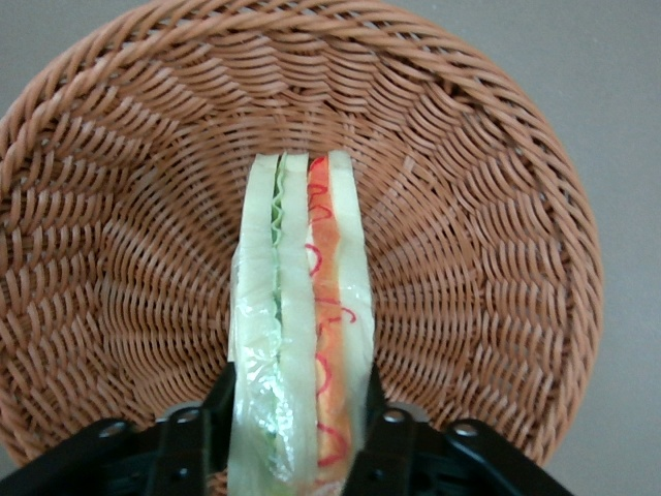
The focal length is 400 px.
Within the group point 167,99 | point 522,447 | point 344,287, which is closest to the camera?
point 344,287

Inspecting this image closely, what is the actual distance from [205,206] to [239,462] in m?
0.131

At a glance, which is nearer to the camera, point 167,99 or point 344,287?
point 344,287

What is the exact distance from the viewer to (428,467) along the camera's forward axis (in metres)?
0.104

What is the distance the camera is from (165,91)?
180 millimetres

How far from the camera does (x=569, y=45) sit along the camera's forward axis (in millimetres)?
207

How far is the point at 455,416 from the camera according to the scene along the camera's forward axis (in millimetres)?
235

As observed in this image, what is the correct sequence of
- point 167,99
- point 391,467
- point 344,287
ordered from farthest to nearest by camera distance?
1. point 167,99
2. point 344,287
3. point 391,467

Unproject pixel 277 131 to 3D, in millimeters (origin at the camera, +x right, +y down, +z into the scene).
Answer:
(-29, -62, 205)

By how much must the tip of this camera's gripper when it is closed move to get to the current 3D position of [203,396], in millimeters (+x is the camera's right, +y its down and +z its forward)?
(-65, 32, 73)

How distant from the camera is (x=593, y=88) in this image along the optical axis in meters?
0.212

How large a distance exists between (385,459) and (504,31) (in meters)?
0.213

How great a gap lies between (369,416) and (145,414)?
0.173 m

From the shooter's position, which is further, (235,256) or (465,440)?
(235,256)

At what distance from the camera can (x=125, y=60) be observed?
0.159 m

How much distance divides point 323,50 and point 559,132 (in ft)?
0.449

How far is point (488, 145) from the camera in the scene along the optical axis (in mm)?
180

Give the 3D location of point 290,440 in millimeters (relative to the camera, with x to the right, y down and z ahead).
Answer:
(-13, 59, 125)

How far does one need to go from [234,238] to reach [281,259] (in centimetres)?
8.0

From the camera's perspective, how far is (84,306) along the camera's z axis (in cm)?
22.2

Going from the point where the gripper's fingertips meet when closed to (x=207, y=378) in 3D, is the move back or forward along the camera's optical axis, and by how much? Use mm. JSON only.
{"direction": "forward", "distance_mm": 70}

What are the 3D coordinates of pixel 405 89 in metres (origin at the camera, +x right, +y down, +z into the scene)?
(0.032, -0.073, 0.178)

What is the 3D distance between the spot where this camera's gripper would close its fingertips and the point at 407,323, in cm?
8.6

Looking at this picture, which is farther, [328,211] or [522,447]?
[522,447]

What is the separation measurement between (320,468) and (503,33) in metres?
0.219

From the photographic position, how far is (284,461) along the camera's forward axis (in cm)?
12.5

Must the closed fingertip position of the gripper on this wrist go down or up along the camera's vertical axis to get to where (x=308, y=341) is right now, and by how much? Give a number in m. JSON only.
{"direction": "up", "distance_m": 0.022}
